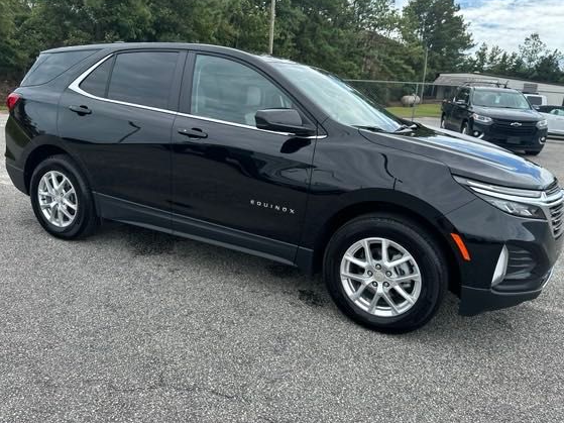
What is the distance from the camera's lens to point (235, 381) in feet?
7.68

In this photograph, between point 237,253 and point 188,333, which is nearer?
point 188,333

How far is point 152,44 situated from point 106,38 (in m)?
22.0

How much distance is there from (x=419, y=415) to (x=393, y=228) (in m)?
1.01

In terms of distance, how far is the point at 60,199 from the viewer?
3.98 m

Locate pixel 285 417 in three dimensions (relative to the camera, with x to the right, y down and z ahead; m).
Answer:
(0.01, 0.97, 2.11)

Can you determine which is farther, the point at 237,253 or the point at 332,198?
the point at 237,253

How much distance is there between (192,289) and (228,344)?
76 centimetres

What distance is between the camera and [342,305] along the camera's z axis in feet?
9.57

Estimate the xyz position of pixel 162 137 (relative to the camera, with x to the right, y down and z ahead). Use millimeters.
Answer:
(-890, -552, 3320)

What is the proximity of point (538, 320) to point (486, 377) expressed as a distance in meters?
0.90

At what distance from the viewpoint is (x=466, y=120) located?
11.0 meters

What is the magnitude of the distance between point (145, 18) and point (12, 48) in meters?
6.51

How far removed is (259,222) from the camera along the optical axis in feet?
10.1

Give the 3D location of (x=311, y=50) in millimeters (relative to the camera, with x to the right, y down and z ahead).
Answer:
(2645, -14482, 39622)

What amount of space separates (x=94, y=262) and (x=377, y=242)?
7.56ft

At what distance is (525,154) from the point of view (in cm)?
1159

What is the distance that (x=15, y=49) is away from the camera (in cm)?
2162

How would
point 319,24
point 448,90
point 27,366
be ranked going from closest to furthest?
point 27,366
point 448,90
point 319,24

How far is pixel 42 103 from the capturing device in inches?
154

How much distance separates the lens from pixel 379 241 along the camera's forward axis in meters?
2.72

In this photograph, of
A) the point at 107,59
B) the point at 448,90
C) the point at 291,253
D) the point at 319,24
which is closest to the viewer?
the point at 291,253

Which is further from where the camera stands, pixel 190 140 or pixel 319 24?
pixel 319 24
